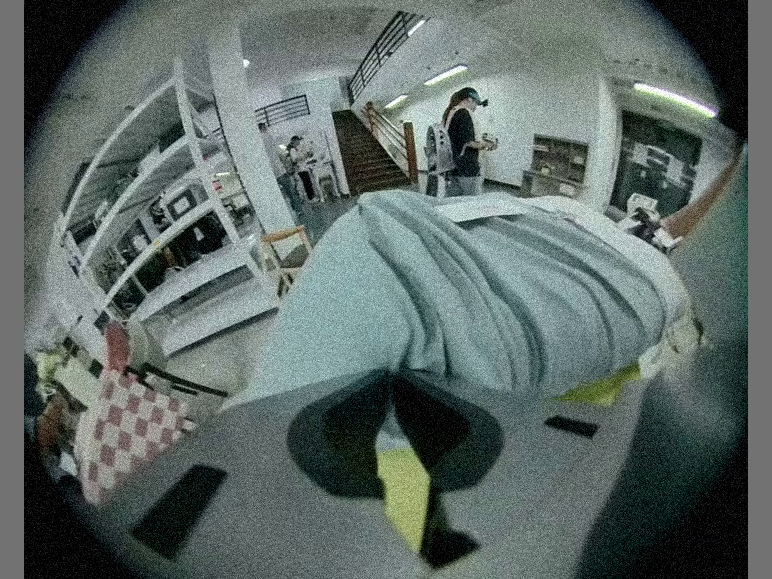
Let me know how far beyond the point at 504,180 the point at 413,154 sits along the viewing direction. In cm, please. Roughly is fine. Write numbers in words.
Forty-six centimetres.
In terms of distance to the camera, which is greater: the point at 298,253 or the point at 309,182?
The point at 309,182.
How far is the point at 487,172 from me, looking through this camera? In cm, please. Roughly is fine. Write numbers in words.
Two hundred eighty-five centimetres.
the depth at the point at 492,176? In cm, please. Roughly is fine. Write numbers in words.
Two hundred eighty-one centimetres.
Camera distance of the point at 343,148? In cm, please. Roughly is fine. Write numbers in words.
Two hundred sixty-four centimetres.
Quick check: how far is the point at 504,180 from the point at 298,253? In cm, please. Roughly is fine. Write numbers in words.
Three hundred seventy-six centimetres.
